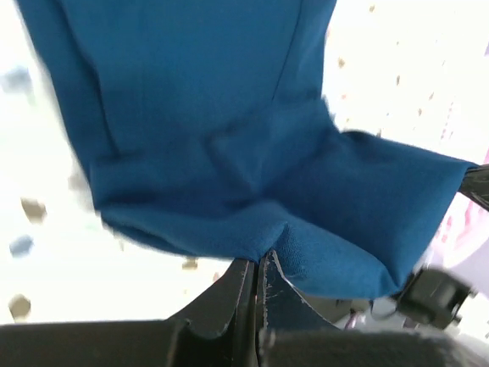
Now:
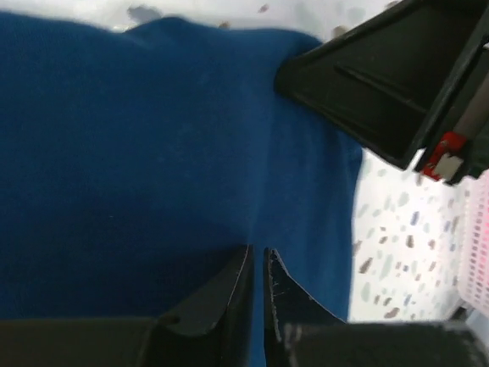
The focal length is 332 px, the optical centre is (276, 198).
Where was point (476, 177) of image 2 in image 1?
moved
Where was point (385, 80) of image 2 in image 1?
out of view
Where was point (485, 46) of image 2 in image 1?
out of view
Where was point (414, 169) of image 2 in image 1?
moved
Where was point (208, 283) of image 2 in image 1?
on the gripper
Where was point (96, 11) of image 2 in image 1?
out of view
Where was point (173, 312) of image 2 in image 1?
on the gripper
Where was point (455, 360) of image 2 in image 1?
on the gripper
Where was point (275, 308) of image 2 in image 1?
on the gripper
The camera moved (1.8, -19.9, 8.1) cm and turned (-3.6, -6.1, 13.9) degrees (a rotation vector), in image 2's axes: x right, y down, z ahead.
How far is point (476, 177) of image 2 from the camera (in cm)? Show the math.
Same point in image 1: it moved, so can't triangulate
Depth by eye ~ 11.8 cm
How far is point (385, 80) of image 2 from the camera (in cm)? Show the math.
Same point in image 1: out of view, so can't triangulate
Depth by eye ~ 13.2 cm
